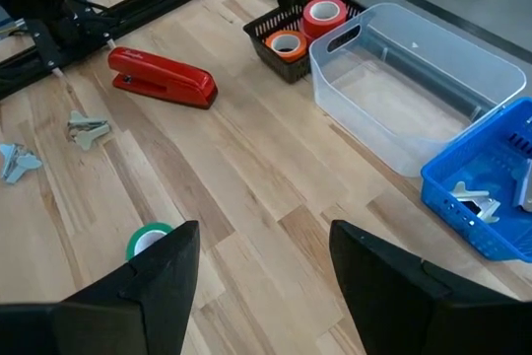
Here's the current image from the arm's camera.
> How far in the gripper's pointing direction does the green roll lie beyond the fingertips, in millimeters? Answer in a sentence.
The approach-axis offset between the TCP and the green roll is 219 mm.
> Is the blue bin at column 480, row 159 beyond where the jaws end up after a 100 mm advance along their pointing direction? (yes/no)
Yes
> Relative to my gripper, is the green roll on the left or the right? Answer in a sentence.
From the hand's current position, the green roll is to the left.
> Need the left-right offset of the blue bin wrt the fingertips. In millimeters, please. Answer in a sentence.
The lateral shift required before the jaws line up with the blue bin is 268 mm to the right.
